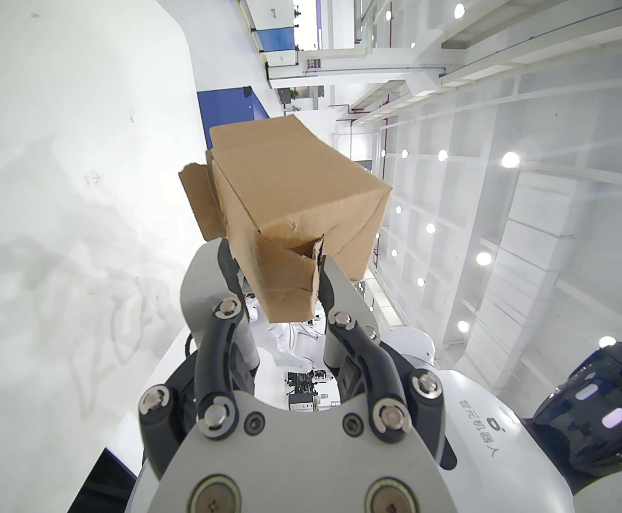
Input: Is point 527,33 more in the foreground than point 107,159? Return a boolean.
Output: False
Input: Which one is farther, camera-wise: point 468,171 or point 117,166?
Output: Point 468,171
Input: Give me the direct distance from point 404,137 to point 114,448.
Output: ~731.9cm
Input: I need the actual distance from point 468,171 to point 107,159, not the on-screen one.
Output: ~521.6cm
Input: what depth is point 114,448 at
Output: ~58.2cm
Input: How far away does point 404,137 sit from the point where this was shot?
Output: ~597.4cm
